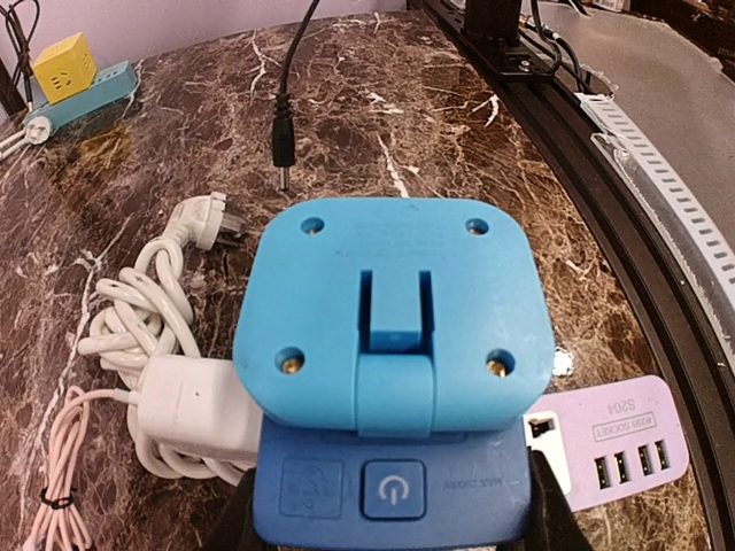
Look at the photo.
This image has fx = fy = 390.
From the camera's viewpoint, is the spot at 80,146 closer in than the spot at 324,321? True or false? false
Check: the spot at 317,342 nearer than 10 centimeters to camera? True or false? true
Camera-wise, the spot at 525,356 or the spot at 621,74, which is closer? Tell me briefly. It's the spot at 525,356.
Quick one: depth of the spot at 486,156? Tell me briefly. That's 26.5 centimeters.
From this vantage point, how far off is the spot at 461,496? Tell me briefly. That's 6.9 centimeters.
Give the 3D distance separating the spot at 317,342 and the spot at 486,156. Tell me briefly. Just about 23.7 centimeters.
